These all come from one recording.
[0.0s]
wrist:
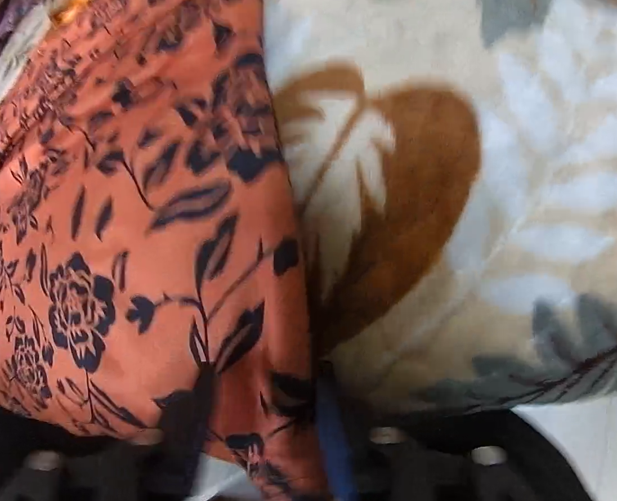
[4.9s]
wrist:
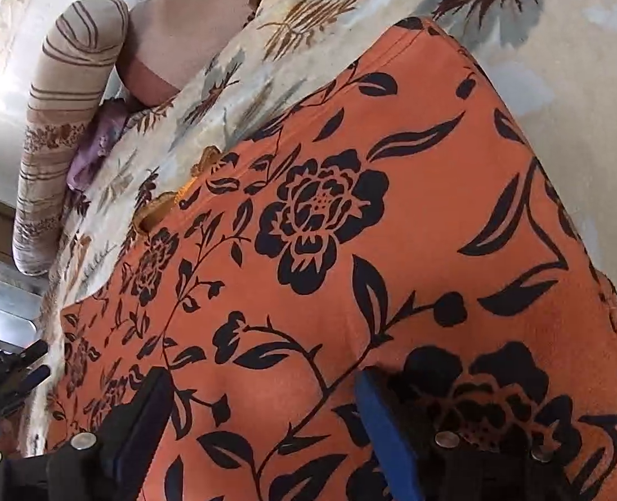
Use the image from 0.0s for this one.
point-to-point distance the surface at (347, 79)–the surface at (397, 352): 10.6 centimeters
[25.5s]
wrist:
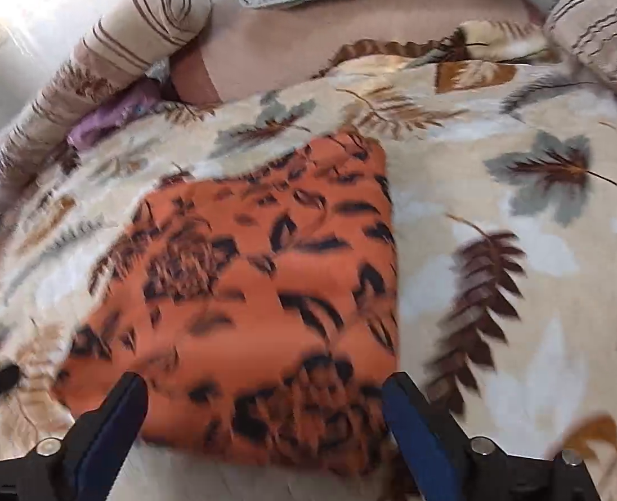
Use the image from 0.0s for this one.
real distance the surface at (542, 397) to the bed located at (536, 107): 10.3 centimeters
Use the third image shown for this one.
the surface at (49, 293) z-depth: 34.2 centimeters
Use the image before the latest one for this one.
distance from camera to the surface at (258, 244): 18.5 centimeters
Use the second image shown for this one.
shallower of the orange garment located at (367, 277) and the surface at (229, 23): the orange garment located at (367, 277)
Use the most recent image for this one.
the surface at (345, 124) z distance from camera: 39.4 centimeters
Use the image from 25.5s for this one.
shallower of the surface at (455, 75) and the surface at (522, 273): the surface at (522, 273)
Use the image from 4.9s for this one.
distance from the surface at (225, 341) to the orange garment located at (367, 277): 7.9 centimeters
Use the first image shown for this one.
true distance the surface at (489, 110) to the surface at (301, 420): 12.8 centimeters
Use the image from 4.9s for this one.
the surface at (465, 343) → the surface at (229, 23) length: 58.2 centimeters
